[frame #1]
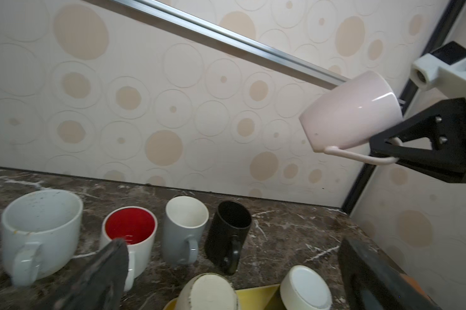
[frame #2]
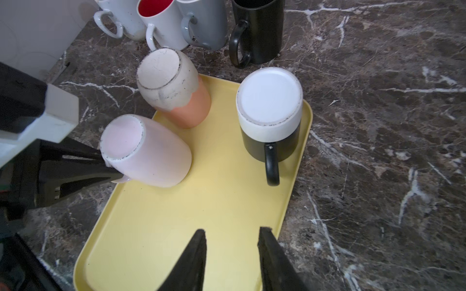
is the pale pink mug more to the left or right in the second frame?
left
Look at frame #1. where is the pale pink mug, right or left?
right
